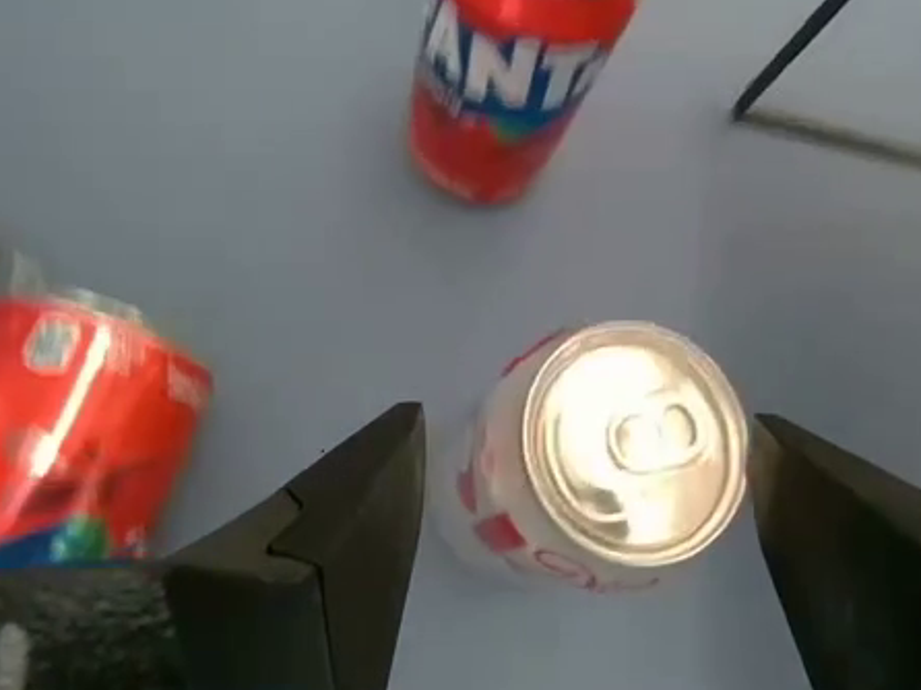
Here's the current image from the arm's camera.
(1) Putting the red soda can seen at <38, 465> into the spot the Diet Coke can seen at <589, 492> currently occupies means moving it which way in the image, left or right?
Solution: right
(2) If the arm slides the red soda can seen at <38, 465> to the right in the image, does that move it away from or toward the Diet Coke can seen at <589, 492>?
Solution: toward
